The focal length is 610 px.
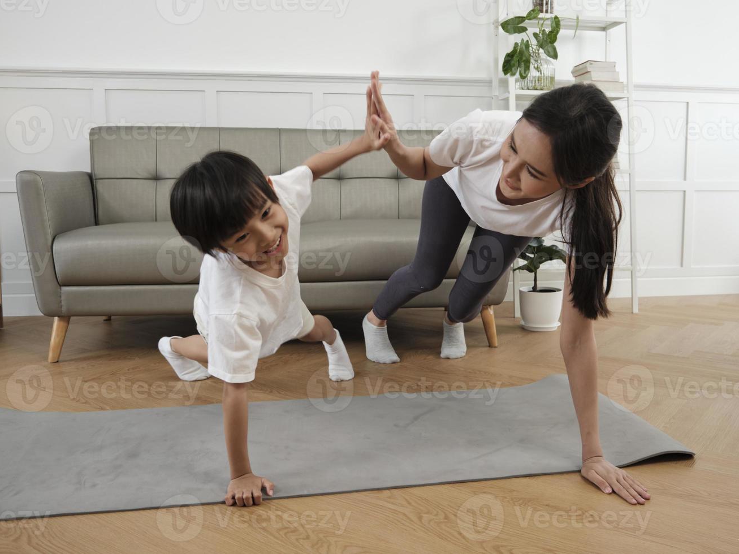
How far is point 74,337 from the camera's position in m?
2.36

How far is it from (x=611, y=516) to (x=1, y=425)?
1326mm

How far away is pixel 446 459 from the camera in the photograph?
4.14ft

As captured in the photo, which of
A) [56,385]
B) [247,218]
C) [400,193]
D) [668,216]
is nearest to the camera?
[247,218]

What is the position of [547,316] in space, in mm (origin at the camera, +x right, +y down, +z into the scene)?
(705, 156, 2436)

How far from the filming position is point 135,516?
41.9 inches

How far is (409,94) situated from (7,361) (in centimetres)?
205

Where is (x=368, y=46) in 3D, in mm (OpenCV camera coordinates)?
(-3, -1103, 2936)

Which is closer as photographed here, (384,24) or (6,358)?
(6,358)

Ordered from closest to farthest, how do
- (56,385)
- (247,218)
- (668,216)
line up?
(247,218)
(56,385)
(668,216)

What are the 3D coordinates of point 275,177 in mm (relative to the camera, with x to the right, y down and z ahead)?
(-188, -199, 1230)

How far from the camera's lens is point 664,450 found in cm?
125

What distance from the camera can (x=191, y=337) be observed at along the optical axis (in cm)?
167

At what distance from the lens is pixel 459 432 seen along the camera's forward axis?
4.58ft

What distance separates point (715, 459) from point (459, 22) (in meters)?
2.38

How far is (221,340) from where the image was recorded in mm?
1096

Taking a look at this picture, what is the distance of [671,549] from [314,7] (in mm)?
2656

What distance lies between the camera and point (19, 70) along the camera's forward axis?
8.78 ft

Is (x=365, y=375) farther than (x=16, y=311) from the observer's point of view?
No

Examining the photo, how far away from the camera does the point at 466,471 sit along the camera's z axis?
121 cm

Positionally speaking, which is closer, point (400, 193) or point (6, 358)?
point (6, 358)

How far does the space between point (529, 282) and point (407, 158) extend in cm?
204

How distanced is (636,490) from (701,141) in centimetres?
268
